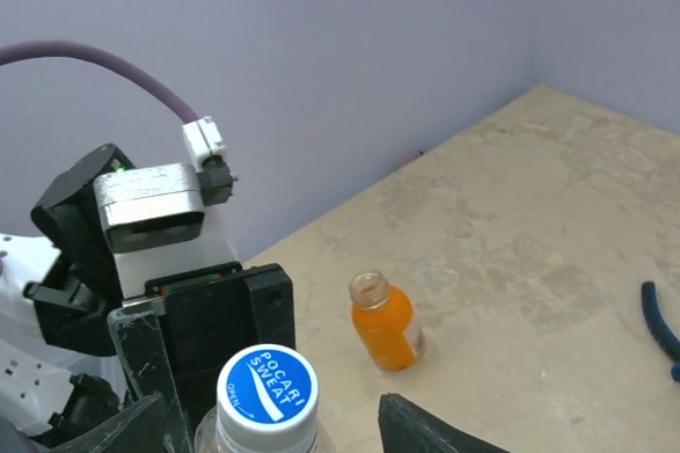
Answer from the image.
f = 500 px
[request] A robot computes the horizontal offset from the bottle at (385, 321) to the blue-white cap at (265, 384) in image pixels, with x increasing rightward. Is that offset positive or negative?
[reply] negative
[request] If one person said the bottle at (385, 321) is left of the blue-white cap at (265, 384) and another said the blue-white cap at (265, 384) is left of the bottle at (385, 321), which claim would be wrong, the first claim or the second claim?
[reply] the first claim
[request] Which of the blue-white cap at (265, 384) or the bottle at (385, 321) could the wrist camera touch with a shorter straight move?
[reply] the blue-white cap
[request] Would the bottle at (385, 321) need a longer hook than the blue-white cap at (265, 384) to pull it in to the camera?
[reply] yes
